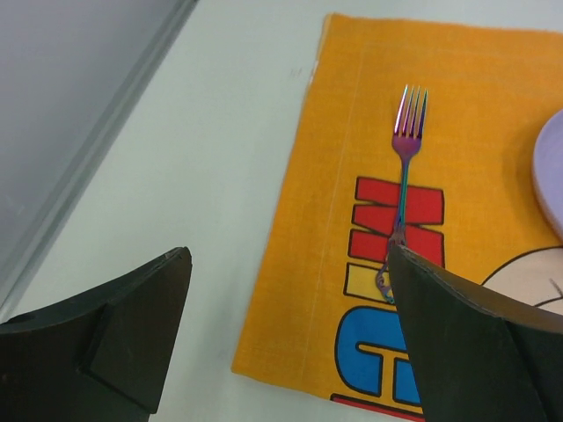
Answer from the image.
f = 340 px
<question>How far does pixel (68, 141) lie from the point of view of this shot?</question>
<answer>0.373 meters</answer>
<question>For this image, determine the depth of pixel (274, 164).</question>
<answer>0.321 meters</answer>
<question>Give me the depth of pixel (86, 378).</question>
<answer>0.075 meters</answer>
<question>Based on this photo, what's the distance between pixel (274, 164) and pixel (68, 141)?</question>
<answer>0.237 meters</answer>
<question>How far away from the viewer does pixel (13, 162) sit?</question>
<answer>0.325 meters</answer>
